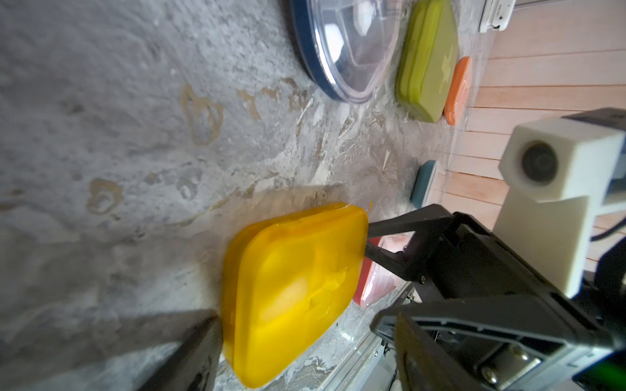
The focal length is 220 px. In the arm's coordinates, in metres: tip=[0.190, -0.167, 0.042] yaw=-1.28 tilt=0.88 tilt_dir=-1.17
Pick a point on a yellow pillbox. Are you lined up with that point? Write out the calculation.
Yellow pillbox: at (295, 287)
Where the gripper would land if lowered straight down: (291, 311)
Error right in the image ≈ 0.002 m
Error up in the image ≈ 0.012 m
Image right, in the arm's axes = (cos(yaw), sin(yaw)) = (cos(-1.28), sin(-1.28)) = (0.287, -0.958)
Image up, in the arm's axes = (-sin(yaw), cos(yaw)) = (0.958, 0.287)
Move = error right * image right + error up * image up = 0.002 * (0.287, -0.958) + 0.012 * (0.958, 0.287) = (0.012, 0.002) m
Goal = tip + move = (0.190, -0.167) + (0.012, 0.002) = (0.202, -0.165) m
Distance to move = sqrt(0.012^2 + 0.002^2) = 0.012 m
Lined up (within 0.02 m)? 0.012 < 0.02, so yes
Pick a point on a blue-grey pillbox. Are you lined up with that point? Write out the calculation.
Blue-grey pillbox: at (425, 182)
Where the gripper would land if lowered straight down: (291, 311)
Error right in the image ≈ 0.263 m
Error up in the image ≈ -0.008 m (as if seen from straight overhead; perspective puts the point's pixel above the landing spot)
Image right, in the arm's axes = (cos(yaw), sin(yaw)) = (cos(-1.28), sin(-1.28)) = (0.287, -0.958)
Image up, in the arm's axes = (-sin(yaw), cos(yaw)) = (0.958, 0.287)
Move = error right * image right + error up * image up = 0.263 * (0.287, -0.958) + (-0.008) * (0.958, 0.287) = (0.068, -0.254) m
Goal = tip + move = (0.190, -0.167) + (0.068, -0.254) = (0.258, -0.421) m
Distance to move = sqrt(0.068^2 + (-0.254)^2) = 0.263 m
Lined up (within 0.02 m)? 0.263 >= 0.02, so no
